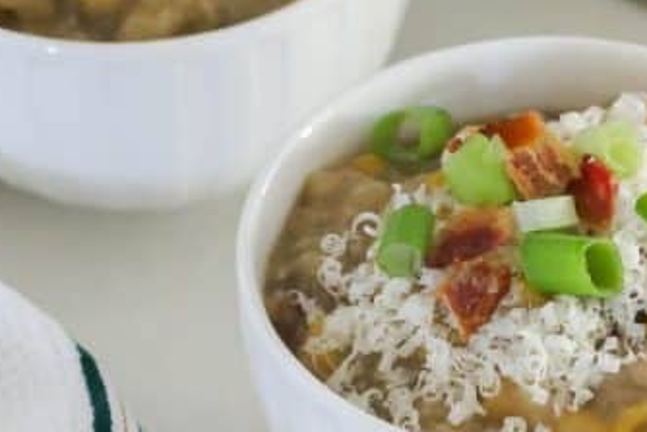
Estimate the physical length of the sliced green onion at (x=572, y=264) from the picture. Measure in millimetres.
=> 18 mm
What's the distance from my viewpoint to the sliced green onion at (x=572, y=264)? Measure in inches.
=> 28.0 in
